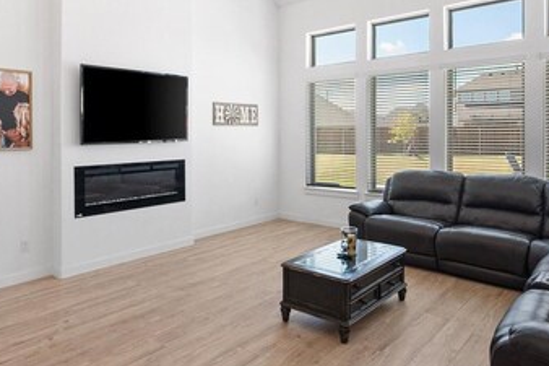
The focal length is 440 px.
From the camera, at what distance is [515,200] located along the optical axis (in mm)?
5024

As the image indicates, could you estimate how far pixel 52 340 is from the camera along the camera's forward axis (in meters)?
3.25

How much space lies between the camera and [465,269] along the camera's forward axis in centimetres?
475

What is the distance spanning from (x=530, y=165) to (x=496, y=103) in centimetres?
83

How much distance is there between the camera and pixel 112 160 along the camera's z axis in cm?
490

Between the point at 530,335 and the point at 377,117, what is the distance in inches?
187

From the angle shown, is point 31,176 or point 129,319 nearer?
point 129,319

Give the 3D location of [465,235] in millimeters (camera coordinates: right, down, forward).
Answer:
(1873, 482, 4714)

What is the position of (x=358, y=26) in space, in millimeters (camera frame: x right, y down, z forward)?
(1247, -2373, 6593)

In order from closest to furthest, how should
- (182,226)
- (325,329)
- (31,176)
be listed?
(325,329) < (31,176) < (182,226)

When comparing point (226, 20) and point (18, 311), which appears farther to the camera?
point (226, 20)

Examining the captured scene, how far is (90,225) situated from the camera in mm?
4742

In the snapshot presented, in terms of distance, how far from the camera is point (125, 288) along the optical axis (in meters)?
4.28

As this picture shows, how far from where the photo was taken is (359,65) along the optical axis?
21.9ft

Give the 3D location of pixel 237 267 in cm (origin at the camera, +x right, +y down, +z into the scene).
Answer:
(-42, 90, 501)

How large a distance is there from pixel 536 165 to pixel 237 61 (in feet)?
13.6

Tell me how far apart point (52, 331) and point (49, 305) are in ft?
1.83

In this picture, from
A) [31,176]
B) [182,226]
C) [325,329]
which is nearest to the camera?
[325,329]

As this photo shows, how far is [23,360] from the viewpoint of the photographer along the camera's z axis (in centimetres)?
298

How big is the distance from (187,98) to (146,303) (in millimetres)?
2681

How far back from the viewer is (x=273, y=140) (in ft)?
24.8

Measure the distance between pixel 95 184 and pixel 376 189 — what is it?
4058 millimetres

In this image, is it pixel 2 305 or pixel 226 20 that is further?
pixel 226 20
